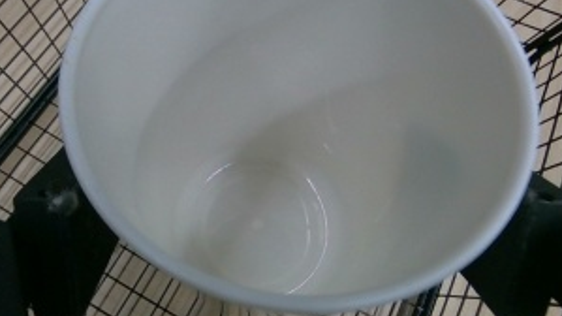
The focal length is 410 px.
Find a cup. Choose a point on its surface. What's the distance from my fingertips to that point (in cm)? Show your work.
Where the fingertips would meet: at (269, 143), depth ≈ 11.4 cm
Cup: at (297, 108), depth ≈ 10.6 cm
Ahead = object depth - fingertip depth = 10.6 - 11.4 = -0.8 cm
Right of the fingertips ≈ 0.7 cm
Down from the fingertips ≈ -1.0 cm
Distance = sqrt(ahead^2 + right^2 + down^2) = sqrt((-0.8)^2 + 0.7^2 + (-1.0)^2) = 1.5 cm
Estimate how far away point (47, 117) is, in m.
0.201
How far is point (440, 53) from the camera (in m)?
0.067
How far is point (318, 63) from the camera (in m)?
0.090
